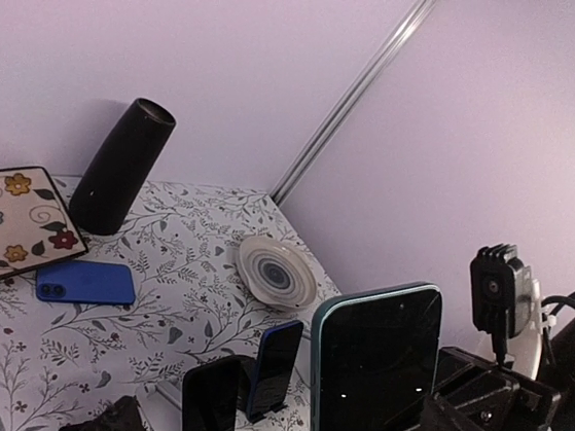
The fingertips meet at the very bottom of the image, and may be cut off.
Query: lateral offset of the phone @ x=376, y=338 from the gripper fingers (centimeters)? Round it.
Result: 4 to the right
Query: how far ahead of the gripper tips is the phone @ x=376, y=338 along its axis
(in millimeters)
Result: 51
